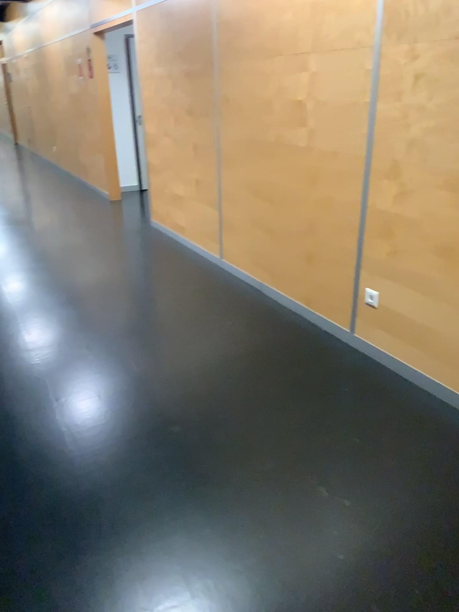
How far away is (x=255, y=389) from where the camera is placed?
255cm

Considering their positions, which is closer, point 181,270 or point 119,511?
point 119,511

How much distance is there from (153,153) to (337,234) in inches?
107

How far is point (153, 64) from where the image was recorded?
4.69 meters

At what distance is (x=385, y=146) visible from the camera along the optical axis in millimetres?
2406

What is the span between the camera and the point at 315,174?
9.57 feet

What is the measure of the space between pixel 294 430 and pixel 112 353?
121 cm

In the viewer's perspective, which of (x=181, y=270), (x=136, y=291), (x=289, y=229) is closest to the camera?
(x=289, y=229)

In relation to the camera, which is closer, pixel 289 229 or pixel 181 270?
pixel 289 229

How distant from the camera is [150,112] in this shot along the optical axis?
4.86 m

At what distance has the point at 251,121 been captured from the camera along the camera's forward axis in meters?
3.38

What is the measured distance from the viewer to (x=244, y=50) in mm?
3277

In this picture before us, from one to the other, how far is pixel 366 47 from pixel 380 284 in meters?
1.15

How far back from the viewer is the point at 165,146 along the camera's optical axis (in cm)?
473

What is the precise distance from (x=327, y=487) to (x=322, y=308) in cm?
140

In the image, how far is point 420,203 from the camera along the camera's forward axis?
229 centimetres

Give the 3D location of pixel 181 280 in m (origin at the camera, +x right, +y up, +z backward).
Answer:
(-0.37, 0.16, -4.04)

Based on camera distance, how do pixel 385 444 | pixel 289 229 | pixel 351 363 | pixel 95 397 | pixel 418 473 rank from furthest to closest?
pixel 289 229 → pixel 351 363 → pixel 95 397 → pixel 385 444 → pixel 418 473

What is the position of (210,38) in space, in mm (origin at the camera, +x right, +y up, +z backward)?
(-130, 1874, -3631)

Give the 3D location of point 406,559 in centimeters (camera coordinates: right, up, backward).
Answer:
(57, -83, -162)

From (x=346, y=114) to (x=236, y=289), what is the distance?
1.61m

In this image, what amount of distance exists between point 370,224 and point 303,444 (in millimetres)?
1177
